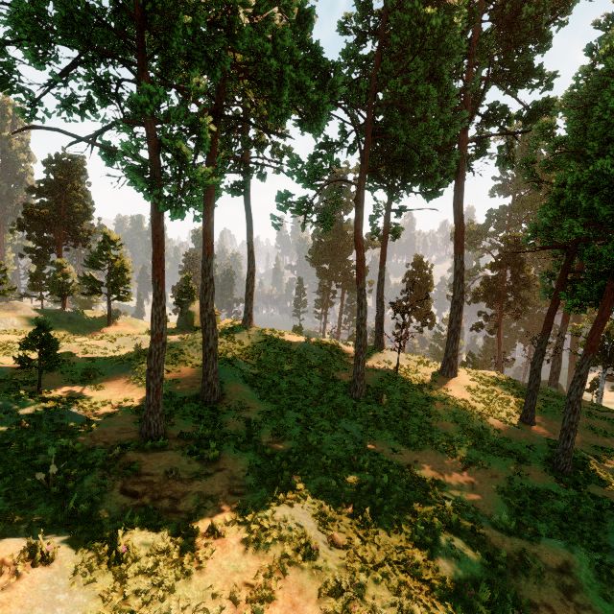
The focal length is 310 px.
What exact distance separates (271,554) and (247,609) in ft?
3.78

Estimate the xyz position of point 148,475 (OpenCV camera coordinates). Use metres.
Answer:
(-4.92, 5.21, 9.51)

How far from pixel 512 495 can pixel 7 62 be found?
80.9 ft

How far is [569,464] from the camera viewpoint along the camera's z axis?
50.5ft

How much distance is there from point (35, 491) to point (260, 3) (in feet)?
55.9

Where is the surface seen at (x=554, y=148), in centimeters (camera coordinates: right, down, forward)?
(1164, -745, 1441)

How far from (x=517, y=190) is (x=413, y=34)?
60853mm

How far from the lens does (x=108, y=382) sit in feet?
57.2

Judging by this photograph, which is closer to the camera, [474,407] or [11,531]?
[11,531]

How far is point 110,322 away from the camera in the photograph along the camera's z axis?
36594mm

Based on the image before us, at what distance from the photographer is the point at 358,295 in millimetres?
19031

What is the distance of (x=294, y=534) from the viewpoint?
24.8 feet

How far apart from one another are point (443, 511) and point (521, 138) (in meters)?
80.8

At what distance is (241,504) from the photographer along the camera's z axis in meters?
8.49

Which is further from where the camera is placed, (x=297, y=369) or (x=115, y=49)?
(x=297, y=369)

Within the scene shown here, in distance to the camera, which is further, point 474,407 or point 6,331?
point 6,331

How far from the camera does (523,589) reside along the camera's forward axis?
820 cm

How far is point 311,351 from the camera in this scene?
25.2 m

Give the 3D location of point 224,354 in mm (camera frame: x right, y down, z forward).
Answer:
(-5523, 3198, 20672)

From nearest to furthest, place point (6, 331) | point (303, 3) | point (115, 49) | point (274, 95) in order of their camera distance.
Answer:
point (115, 49)
point (274, 95)
point (303, 3)
point (6, 331)

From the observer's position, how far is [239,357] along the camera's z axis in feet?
69.8

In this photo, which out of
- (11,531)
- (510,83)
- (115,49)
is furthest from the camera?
(510,83)

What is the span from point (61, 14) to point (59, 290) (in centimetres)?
3460
